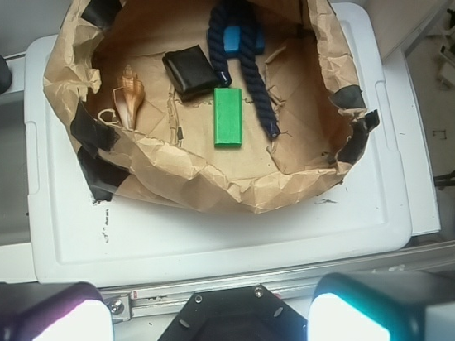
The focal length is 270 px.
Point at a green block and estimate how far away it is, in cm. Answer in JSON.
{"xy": [228, 116], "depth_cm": 28.5}
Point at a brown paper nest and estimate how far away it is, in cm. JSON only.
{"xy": [198, 179], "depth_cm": 18.5}
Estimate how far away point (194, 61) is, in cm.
27.9
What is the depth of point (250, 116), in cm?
29.7
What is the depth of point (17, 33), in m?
0.306
